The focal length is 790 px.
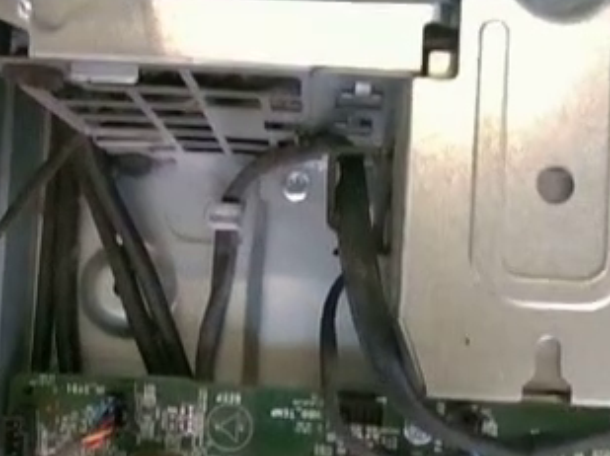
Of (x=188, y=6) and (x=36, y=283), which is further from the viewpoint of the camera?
(x=36, y=283)

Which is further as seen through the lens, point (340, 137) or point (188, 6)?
point (340, 137)

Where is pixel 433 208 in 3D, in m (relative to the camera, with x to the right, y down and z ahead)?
(0.021, -0.003, 0.129)

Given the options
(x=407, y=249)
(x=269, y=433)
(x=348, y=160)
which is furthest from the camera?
(x=269, y=433)

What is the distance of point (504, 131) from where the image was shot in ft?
0.427

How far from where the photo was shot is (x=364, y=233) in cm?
14.2

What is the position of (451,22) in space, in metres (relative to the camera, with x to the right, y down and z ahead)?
(0.024, -0.034, 0.134)

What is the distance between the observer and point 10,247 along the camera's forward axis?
0.208 metres

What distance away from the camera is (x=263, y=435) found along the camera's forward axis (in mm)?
205

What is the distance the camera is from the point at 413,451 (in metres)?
0.205

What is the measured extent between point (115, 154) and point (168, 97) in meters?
0.069

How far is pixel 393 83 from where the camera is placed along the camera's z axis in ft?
0.447

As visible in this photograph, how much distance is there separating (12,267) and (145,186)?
0.143ft

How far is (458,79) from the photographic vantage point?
13.1 cm

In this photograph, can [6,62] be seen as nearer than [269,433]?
Yes

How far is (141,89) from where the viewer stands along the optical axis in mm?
153

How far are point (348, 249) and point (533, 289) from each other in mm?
33

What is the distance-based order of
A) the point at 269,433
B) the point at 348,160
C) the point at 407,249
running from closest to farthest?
the point at 407,249, the point at 348,160, the point at 269,433

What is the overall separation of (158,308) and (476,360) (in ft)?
0.375

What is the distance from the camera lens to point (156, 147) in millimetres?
210

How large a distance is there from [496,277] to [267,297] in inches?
4.13

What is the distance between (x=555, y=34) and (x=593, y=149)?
20 millimetres

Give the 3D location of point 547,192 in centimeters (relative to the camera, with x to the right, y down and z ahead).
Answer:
(4.0, -0.6, 12.9)
